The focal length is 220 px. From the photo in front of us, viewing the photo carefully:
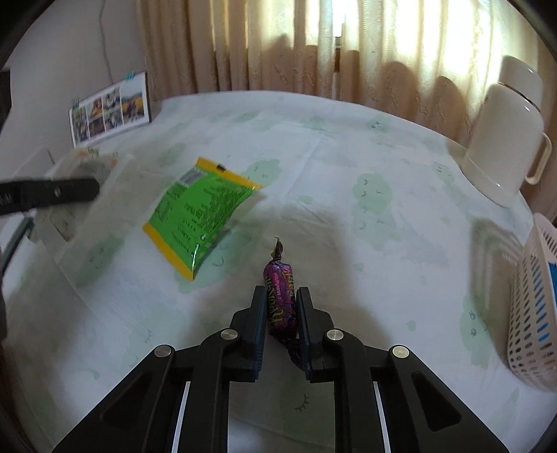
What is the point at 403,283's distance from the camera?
5.35 inches

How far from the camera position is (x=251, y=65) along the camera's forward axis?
68.7cm

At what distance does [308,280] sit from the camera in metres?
0.142

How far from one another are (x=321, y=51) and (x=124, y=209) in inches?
31.15

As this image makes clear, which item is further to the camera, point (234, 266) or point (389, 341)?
point (234, 266)

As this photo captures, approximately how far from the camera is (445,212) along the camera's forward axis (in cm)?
18.9

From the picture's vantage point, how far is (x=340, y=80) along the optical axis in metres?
0.678

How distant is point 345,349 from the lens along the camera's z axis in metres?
0.064

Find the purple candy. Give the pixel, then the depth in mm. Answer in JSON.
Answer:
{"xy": [279, 293], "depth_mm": 113}

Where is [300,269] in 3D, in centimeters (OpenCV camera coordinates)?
(1.5, 2.9, 14.9)

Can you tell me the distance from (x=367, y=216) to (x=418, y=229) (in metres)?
0.053

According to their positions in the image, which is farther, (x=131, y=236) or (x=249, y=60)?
(x=249, y=60)

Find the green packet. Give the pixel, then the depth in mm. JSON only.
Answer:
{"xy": [198, 212], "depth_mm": 154}

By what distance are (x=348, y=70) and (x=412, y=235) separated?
2.560 ft

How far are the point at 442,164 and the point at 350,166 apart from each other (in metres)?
0.184

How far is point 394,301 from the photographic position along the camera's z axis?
0.415 feet

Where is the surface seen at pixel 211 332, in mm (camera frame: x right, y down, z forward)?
(-41, 64, 117)

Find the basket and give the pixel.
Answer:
(533, 315)

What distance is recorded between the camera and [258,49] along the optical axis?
639 millimetres

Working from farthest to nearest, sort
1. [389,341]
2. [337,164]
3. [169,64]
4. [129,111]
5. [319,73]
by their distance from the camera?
[169,64] → [319,73] → [129,111] → [337,164] → [389,341]
